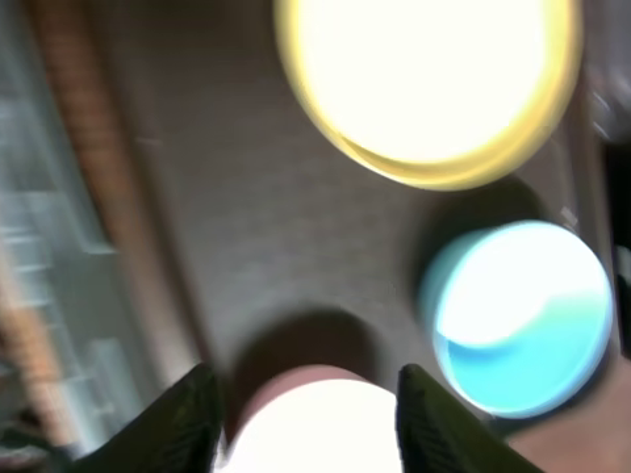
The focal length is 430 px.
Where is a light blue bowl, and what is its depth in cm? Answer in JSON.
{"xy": [515, 302], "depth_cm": 30.7}
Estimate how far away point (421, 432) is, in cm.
7.3
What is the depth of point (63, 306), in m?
0.175
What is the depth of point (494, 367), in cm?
29.5
